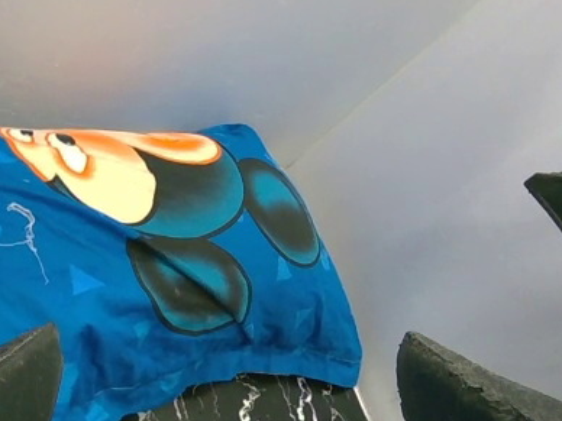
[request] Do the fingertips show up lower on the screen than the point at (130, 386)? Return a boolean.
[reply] False.
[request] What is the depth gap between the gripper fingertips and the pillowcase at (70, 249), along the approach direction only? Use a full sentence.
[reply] Looking down the gripper's axis, the fingertips are behind the pillowcase at (70, 249) by 10.2 inches.
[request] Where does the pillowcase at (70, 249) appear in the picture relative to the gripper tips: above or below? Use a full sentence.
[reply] The pillowcase at (70, 249) appears above the gripper tips in the picture.
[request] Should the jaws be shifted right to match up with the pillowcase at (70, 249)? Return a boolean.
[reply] False
